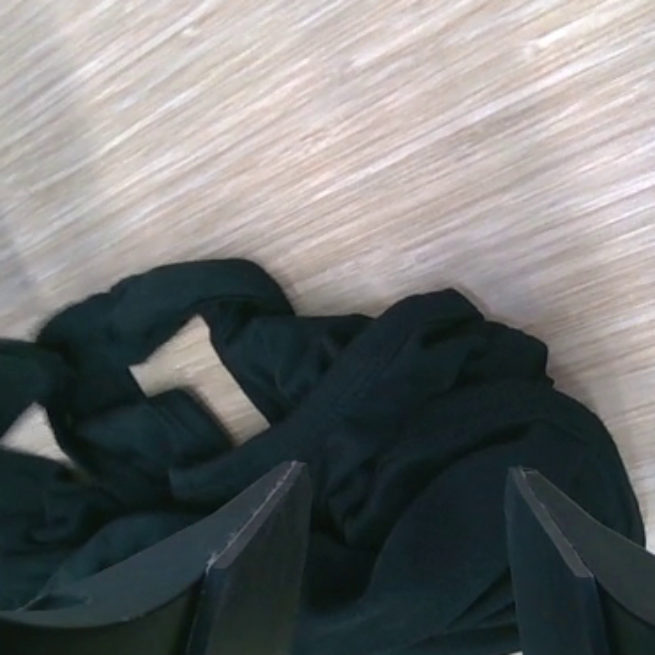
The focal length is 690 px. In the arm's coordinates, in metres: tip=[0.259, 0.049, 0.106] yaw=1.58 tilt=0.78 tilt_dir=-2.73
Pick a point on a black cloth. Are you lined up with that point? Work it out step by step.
Black cloth: pixel (410, 408)
Going straight down, the gripper lands at: (478, 428)
Error right in the picture ≈ -0.023 m
Error up in the picture ≈ 0.004 m
Picture right, in the arm's axes = (cos(yaw), sin(yaw)) = (cos(1.58), sin(1.58)) = (-0.009, 1.000)
Picture up, in the arm's axes = (-sin(yaw), cos(yaw)) = (-1.000, -0.009)
Move = error right × picture right + error up × picture up = -0.023 × (-0.009, 1.000) + 0.004 × (-1.000, -0.009) = (-0.004, -0.023) m
Goal = tip + move = (0.259, 0.049) + (-0.004, -0.023) = (0.255, 0.026) m
Distance to move = √((-0.004)² + (-0.023)²) = 0.023 m
Lined up (within 0.02 m)? 0.023 ≥ 0.02, so no
